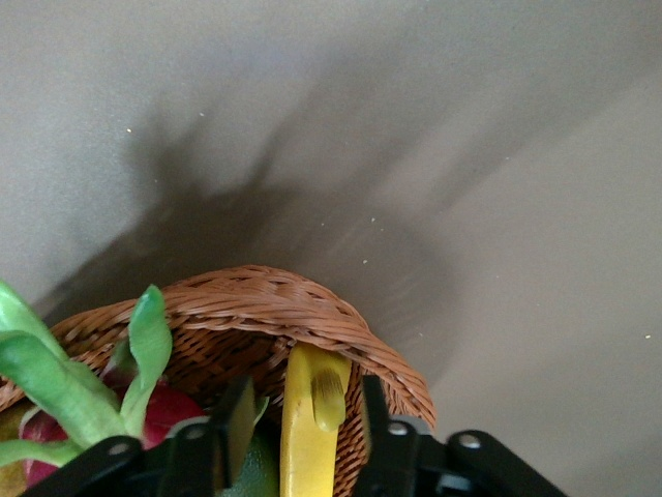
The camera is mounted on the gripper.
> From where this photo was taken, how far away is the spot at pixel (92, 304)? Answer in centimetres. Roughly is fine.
It's 25 cm away.
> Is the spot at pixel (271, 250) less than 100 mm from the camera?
no
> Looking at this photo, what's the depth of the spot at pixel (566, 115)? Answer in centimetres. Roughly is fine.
It's 20 cm away.
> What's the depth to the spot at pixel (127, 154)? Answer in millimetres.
About 200 mm from the camera.
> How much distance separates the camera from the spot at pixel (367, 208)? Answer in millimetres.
The spot at pixel (367, 208) sits about 227 mm away.
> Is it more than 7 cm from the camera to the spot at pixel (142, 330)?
yes
